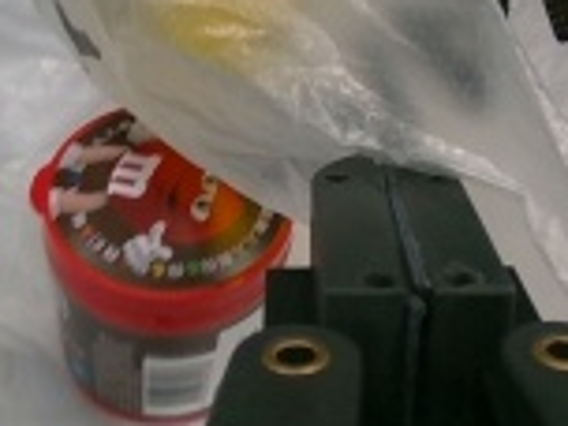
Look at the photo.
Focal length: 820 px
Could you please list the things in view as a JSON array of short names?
["round tub with a red lid rim", "translucent plastic bag", "black gripper", "white crinkled material"]

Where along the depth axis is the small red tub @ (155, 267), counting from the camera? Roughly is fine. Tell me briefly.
Roughly 194 mm from the viewpoint.

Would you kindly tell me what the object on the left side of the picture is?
A round tub with a printed lid

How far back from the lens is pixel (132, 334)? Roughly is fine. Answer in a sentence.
It's about 204 mm away.

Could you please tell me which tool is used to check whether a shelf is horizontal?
A spirit level

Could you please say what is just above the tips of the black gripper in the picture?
Translucent plastic

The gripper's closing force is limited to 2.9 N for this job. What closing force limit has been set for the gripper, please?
2.9 N

